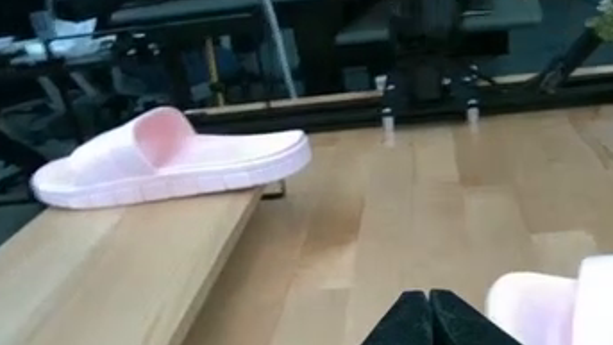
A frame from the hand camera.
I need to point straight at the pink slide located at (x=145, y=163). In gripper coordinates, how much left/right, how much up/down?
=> 20.9 cm left, 7.1 cm down
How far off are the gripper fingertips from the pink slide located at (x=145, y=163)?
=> around 44.3 cm
